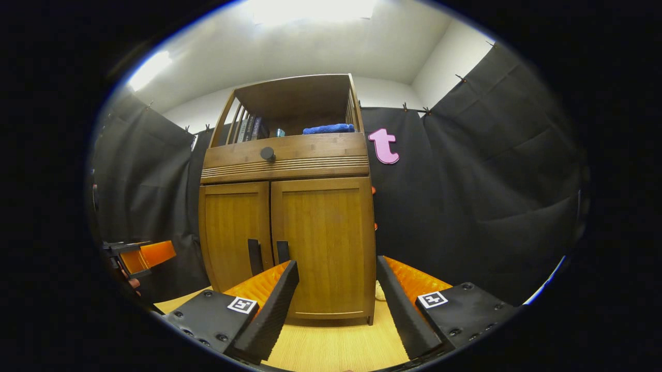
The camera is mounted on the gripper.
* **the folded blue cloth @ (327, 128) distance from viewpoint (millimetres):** 564
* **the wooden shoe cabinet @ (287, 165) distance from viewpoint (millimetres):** 489
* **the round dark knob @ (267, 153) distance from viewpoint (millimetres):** 467
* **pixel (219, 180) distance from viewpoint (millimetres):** 475
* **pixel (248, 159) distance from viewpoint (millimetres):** 498
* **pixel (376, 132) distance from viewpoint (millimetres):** 1247
